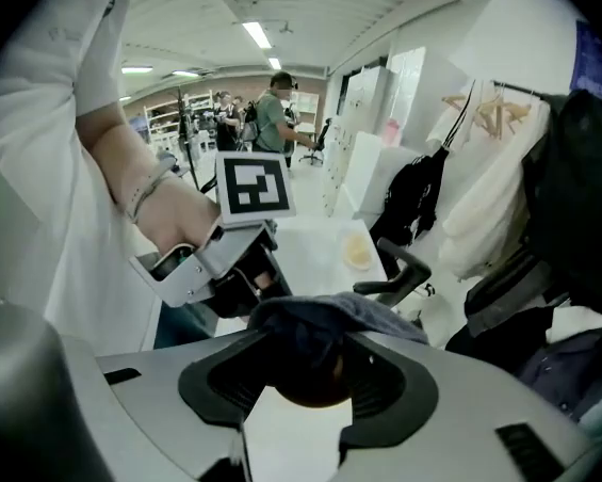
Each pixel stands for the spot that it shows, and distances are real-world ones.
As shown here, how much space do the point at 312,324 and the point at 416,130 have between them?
3.950ft

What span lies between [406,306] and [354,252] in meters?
0.619

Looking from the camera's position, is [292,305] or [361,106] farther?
[361,106]

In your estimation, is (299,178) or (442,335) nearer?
(442,335)

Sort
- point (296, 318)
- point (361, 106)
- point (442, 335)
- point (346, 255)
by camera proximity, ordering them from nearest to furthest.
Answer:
point (296, 318) → point (346, 255) → point (442, 335) → point (361, 106)

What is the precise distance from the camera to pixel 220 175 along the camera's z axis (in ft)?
0.385

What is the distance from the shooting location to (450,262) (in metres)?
0.508

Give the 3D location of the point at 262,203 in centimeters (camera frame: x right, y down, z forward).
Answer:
(-3.2, -3.2, 13.0)

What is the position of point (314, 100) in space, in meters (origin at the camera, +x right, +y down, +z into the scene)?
(0.355, -3.793, 3.596)

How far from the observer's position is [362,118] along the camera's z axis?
115.2cm

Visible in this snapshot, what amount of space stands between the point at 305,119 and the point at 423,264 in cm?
507.9

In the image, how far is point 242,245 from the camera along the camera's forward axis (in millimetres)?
121

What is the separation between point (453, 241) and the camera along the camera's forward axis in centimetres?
47.0

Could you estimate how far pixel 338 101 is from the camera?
2806mm

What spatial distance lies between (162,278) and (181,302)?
0.087ft

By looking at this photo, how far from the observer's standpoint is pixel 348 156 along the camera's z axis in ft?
4.881

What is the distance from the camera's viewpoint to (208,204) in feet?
0.433

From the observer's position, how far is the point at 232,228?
0.395 ft

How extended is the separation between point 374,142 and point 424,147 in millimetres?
320

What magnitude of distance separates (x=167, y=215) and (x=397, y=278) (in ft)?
1.099

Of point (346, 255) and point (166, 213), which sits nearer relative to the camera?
point (166, 213)

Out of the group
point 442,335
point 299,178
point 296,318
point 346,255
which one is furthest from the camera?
point 299,178

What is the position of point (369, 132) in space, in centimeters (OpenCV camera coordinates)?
(57.1, -92.6, 117.2)
